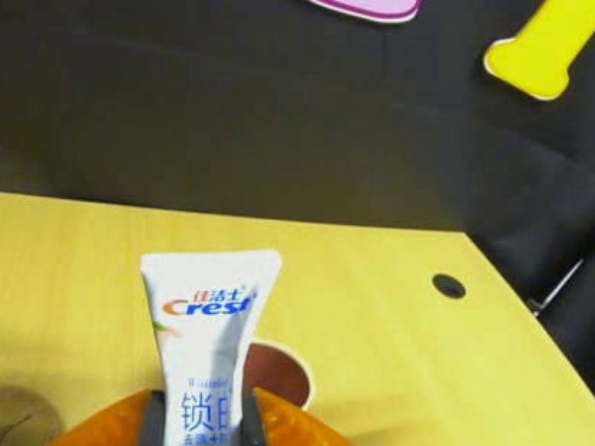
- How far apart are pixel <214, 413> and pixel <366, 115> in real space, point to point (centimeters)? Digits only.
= 43.8
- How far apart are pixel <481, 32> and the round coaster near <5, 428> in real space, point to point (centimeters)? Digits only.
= 61.5
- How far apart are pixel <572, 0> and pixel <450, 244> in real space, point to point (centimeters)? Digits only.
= 46.7
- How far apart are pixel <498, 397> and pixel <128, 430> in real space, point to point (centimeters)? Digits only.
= 50.5
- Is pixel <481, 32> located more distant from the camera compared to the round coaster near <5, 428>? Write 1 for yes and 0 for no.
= 1
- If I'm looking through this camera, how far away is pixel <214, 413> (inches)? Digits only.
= 4.9
